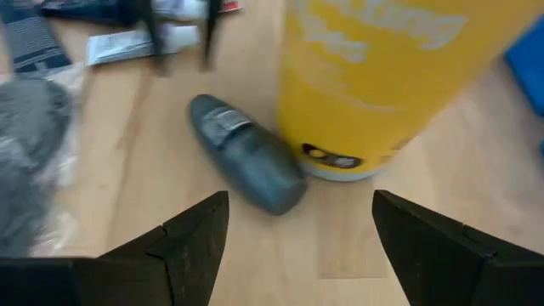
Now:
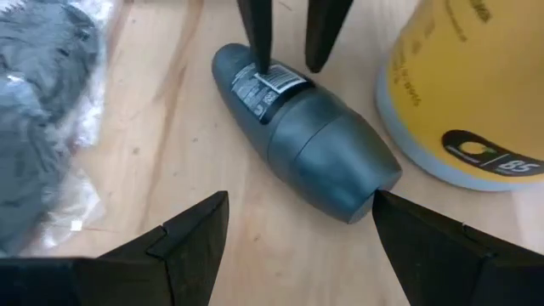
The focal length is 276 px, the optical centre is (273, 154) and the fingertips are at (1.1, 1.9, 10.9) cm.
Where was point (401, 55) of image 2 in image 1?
[281, 98]
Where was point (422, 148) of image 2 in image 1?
[299, 157]
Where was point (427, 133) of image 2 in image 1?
[296, 147]
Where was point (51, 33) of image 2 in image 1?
[34, 103]
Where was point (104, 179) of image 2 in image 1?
[79, 210]
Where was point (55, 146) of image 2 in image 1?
[39, 189]
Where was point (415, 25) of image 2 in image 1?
[285, 78]
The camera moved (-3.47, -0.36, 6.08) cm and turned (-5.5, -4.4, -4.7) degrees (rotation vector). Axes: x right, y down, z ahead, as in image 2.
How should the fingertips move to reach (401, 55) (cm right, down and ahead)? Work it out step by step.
In image 1: (281, 98)
Lens distortion: small
With the camera's turn undone = (281, 98) rotated by (5.5, 4.4, 4.7) degrees = (309, 71)
Disparity in x = 309 - 401 = -92 px
Pixels from centre = 309 - 273 = 36 px
Depth = (focal length * move right - pixels from centre * move ahead) / disparity = (276 * (-3.47) - 36 * 6.08) / (-92) = (-957.72 - 218.88) / (-92) = -1176.6 / (-92) = 12.8 cm
Right of the camera = (x - centre x) * depth / focal length = (401 - 273) * 12.8 / 276 = 5.9 cm
Down from the camera = (y - centre y) * depth / focal length = (55 - 154) * 12.8 / 276 = -4.6 cm
From the fingertips = (right, down, depth) - fingertips = (5.9, -4.6, 12.8) - (1.1, 1.9, 10.9) = (4.8, -6.5, 1.9) cm
Between the fingers? no
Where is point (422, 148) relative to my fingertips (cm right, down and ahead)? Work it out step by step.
In image 1: (299, 157)
Lens distortion: small
With the camera's turn undone = (299, 157) rotated by (5.5, 4.4, 4.7) degrees = (321, 133)
Disparity in x = 321 - 422 = -101 px
Pixels from centre = 321 - 273 = 48 px
Depth = (focal length * move right - pixels from centre * move ahead) / disparity = (276 * (-3.47) - 48 * 6.08) / (-101) = (-957.72 - 291.84) / (-101) = -1249.56 / (-101) = 12.4 cm
Right of the camera = (x - centre x) * depth / focal length = (422 - 273) * 12.4 / 276 = 6.7 cm
Down from the camera = (y - centre y) * depth / focal length = (148 - 154) * 12.4 / 276 = -0.3 cm
From the fingertips = (right, down, depth) - fingertips = (6.7, -0.3, 12.4) - (1.1, 1.9, 10.9) = (5.6, -2.2, 1.5) cm
Between the fingers? no
